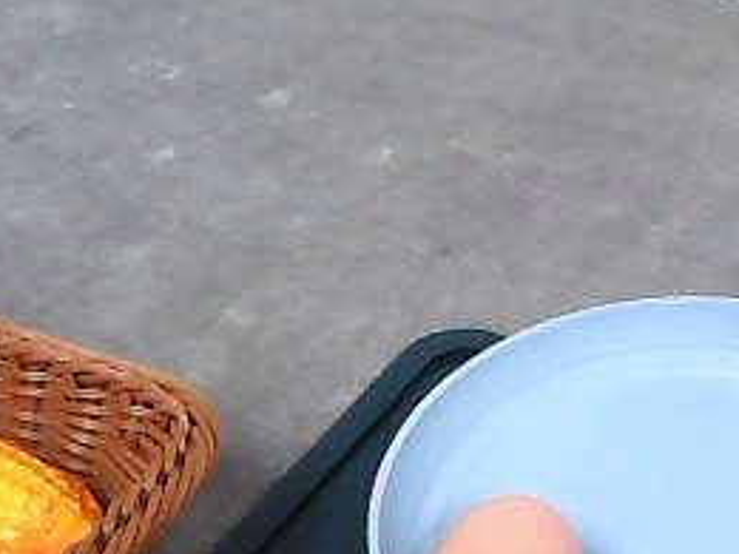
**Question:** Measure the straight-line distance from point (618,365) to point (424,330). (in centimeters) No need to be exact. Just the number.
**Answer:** 9

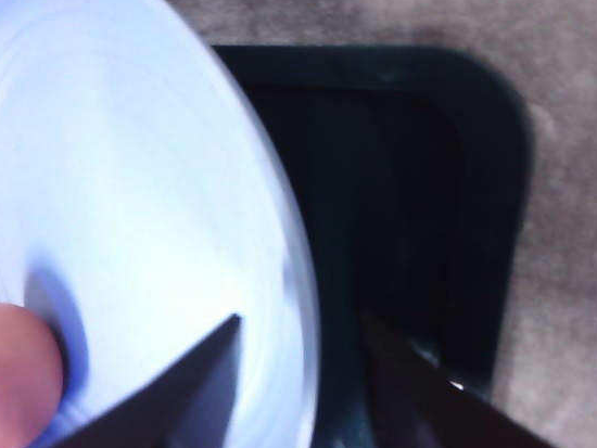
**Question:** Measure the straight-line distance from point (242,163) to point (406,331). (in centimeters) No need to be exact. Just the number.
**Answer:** 6

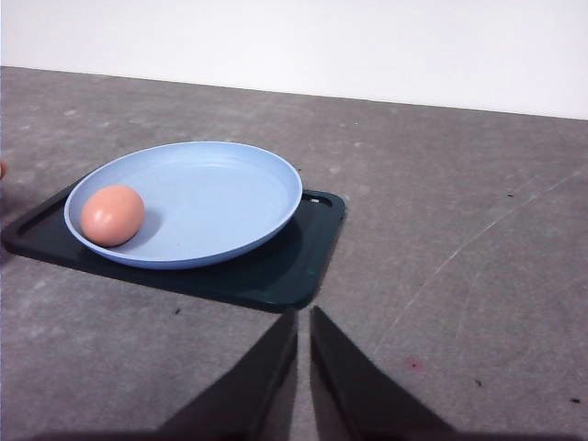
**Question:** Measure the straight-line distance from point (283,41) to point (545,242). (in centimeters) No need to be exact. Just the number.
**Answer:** 52

